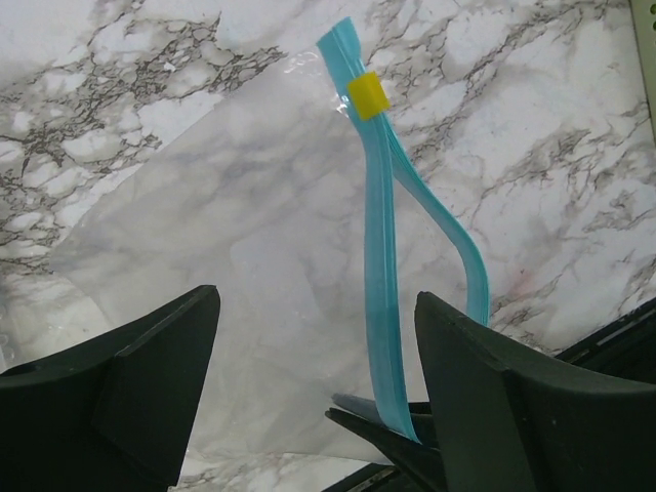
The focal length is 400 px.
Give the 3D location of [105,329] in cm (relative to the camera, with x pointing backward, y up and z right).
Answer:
(-32.2, -6.3, -18.2)

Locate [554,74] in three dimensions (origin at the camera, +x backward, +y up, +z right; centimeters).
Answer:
(-38.1, 16.9, 21.4)

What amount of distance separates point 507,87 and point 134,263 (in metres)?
0.365

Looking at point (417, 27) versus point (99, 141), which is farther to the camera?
point (417, 27)

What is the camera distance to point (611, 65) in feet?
1.291

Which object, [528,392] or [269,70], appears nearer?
[528,392]

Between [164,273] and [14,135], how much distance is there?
14.4cm

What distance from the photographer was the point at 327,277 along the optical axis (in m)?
0.358

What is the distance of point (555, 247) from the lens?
16.09 inches

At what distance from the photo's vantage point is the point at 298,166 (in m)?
0.339

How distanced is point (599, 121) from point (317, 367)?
370 millimetres

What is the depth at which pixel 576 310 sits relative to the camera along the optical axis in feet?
1.397

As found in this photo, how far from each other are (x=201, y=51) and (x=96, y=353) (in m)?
0.291

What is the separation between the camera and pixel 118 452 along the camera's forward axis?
81 millimetres

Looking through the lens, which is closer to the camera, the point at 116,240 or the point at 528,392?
the point at 528,392

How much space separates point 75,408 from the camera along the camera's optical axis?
0.067 m

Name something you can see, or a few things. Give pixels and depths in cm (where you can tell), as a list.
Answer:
- teal zipper (377, 256)
- zip-top bag (236, 267): 33.8 cm

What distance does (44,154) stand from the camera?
29.5 cm
